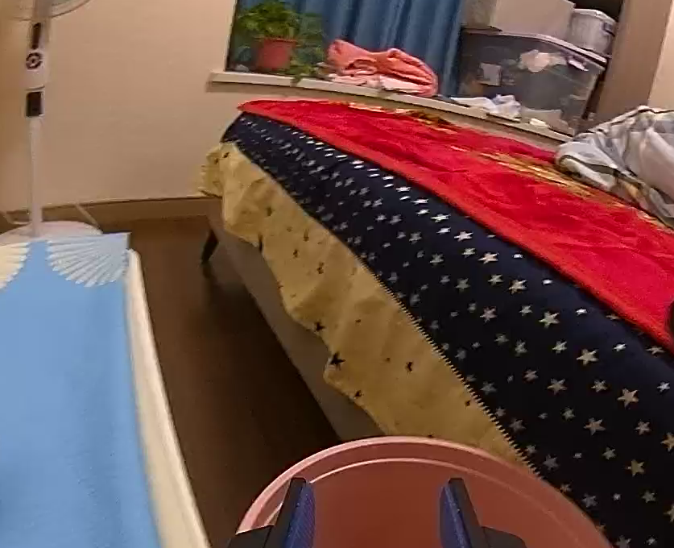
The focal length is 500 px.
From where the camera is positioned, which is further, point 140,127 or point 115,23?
point 140,127

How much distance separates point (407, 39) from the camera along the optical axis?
230.3 cm

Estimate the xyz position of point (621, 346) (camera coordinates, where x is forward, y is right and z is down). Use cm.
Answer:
(27.0, 17.6, 3.9)

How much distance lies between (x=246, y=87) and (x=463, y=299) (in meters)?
1.384

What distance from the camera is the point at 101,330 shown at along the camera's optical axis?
1.219 feet

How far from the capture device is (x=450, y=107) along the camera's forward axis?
1858 mm

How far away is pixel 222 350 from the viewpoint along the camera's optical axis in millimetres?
1019

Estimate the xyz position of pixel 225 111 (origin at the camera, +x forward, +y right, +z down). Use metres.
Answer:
(1.553, -0.367, -0.543)

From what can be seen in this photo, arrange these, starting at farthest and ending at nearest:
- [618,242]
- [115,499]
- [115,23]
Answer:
[115,23]
[618,242]
[115,499]

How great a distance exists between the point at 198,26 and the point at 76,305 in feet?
4.188

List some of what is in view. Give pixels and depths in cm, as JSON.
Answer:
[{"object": "standing fan", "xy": [39, 44], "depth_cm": 101.7}, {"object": "bed", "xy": [542, 294], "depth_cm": 32.8}]

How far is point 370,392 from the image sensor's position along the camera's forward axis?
50.5cm

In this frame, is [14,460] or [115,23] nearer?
[14,460]

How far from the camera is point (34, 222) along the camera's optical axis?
120.0 cm

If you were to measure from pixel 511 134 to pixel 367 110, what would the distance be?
1.209 m

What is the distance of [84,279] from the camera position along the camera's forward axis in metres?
0.456

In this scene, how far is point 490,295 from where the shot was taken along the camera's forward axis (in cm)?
36.3

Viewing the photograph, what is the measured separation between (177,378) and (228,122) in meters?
0.968
